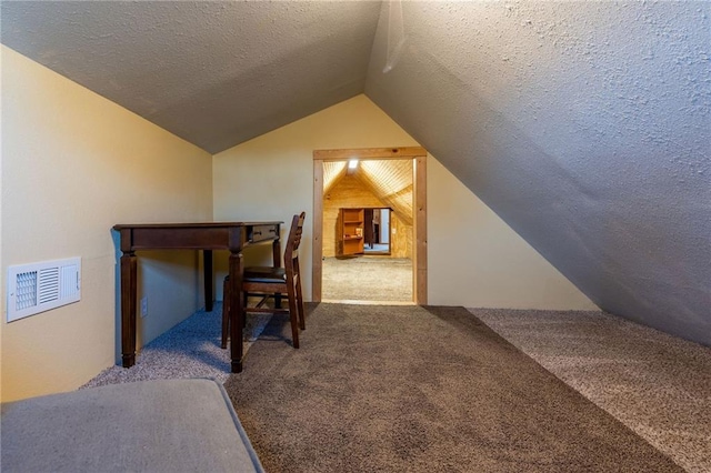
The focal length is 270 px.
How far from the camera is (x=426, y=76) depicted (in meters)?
1.65

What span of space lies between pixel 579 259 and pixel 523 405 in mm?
1301

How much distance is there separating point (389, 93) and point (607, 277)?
2.05 m

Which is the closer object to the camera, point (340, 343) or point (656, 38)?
point (656, 38)

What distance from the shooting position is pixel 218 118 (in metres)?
2.00

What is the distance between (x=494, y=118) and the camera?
145 cm

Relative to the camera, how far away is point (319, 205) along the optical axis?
8.57 ft

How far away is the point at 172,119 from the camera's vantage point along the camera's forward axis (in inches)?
69.6

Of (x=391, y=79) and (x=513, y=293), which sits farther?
(x=513, y=293)

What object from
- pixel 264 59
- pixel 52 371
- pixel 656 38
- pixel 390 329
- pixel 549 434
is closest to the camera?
pixel 656 38

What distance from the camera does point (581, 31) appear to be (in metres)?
0.84

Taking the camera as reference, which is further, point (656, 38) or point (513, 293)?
point (513, 293)

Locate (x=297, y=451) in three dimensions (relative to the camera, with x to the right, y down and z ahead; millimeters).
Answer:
(-189, 695, 882)

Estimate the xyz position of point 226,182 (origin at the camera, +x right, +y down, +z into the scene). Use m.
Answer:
(-1.26, -0.53, 2.66)

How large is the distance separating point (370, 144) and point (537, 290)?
2007 millimetres

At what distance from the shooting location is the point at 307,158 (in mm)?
2637

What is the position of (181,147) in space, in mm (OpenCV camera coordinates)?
(-1337, -688, 2098)

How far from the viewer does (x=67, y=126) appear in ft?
3.87

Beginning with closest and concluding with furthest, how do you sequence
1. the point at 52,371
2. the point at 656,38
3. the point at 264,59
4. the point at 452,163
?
the point at 656,38 → the point at 52,371 → the point at 264,59 → the point at 452,163

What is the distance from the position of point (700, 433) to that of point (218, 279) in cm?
306

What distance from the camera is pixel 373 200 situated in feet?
22.3

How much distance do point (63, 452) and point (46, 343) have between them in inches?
38.9

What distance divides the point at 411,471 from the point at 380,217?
1169cm
